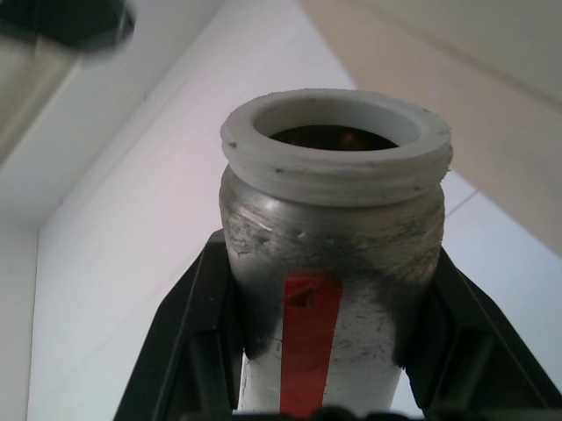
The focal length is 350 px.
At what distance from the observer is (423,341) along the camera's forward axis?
0.231 ft

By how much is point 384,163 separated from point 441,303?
1.24 inches

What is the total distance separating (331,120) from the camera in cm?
7.0

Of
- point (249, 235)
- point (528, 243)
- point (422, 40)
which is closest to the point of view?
point (249, 235)

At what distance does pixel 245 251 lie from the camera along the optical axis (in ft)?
0.20

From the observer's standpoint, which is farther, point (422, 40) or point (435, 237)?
point (422, 40)

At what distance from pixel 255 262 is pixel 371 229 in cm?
2.1

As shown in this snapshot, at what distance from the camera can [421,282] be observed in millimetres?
65

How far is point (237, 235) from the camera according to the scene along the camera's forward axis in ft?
0.21

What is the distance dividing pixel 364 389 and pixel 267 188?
0.171 feet

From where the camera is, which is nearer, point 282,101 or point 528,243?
point 282,101

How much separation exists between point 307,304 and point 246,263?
1.3 centimetres

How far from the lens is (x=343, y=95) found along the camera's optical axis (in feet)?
0.22

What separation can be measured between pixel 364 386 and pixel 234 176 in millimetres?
54

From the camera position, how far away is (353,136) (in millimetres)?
72

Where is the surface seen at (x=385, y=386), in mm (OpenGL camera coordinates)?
(24, -40, -79)

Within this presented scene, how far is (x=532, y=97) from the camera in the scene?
0.25 metres

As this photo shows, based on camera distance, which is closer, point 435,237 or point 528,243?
point 435,237

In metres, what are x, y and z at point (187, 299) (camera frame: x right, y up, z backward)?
(-0.017, -0.016, -0.064)

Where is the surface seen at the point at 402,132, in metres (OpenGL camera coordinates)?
(0.023, 0.015, -0.066)

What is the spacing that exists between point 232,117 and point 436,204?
0.04 meters

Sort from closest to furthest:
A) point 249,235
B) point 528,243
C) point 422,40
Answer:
point 249,235 < point 422,40 < point 528,243

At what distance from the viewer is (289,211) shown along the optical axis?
0.183 ft
